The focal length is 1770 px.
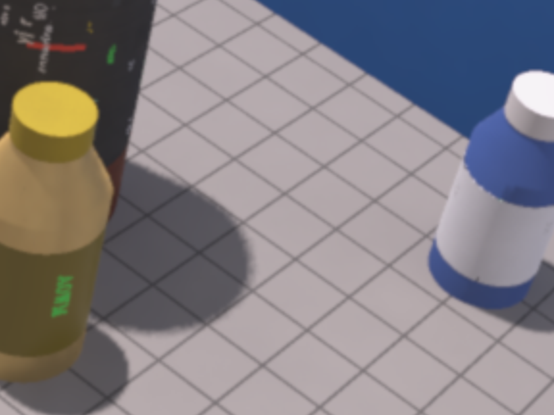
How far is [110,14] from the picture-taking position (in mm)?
682

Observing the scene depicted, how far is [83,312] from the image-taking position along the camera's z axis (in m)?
0.70

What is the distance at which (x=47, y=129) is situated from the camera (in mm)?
634

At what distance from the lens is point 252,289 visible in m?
0.77

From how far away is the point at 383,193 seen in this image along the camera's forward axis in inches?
32.82

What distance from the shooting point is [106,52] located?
2.281ft

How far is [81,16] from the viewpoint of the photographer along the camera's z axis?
2.217 feet
